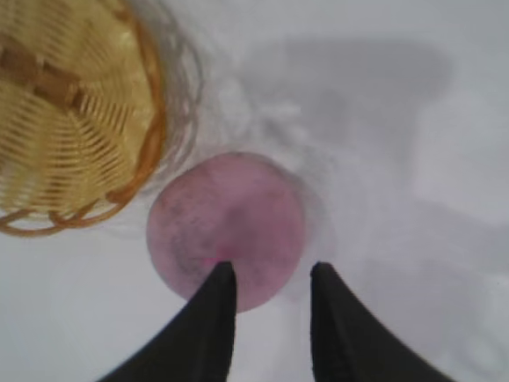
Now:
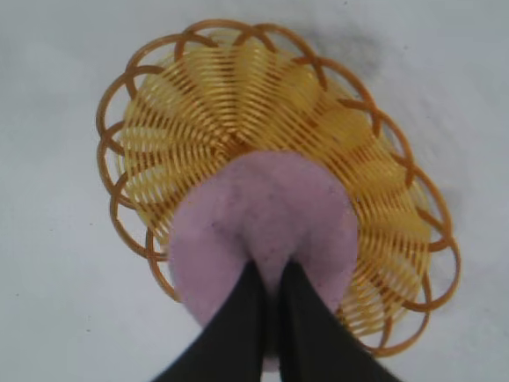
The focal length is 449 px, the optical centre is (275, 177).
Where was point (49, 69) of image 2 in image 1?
out of view
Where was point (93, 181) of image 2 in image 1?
out of view
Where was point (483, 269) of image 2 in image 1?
[273, 89]
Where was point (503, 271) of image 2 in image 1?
[296, 85]
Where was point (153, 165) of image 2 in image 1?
out of view
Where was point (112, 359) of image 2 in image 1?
out of view
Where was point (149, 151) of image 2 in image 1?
out of view
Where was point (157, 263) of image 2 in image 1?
out of view
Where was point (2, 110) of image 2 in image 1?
out of view
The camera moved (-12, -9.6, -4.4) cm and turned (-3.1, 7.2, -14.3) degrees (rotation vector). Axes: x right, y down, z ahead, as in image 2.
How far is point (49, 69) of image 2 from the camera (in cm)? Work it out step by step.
Same point in image 1: out of view, so can't triangulate
Estimated depth ≈ 22.0 cm
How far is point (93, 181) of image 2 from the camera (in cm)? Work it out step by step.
Same point in image 1: out of view, so can't triangulate
Estimated depth ≈ 23.0 cm
